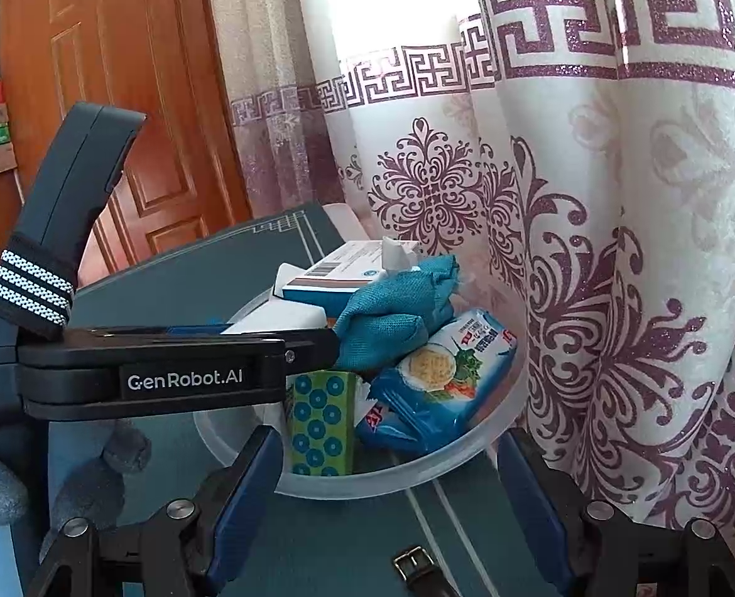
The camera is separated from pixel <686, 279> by 6.1 centimeters.
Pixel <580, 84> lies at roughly 8.3 centimeters from the camera.
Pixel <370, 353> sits 18.6 centimeters from the camera.
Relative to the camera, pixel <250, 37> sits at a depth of 52.8 centimeters.
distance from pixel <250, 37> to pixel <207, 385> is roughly 64.9 centimeters
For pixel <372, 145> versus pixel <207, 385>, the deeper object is pixel <372, 145>.
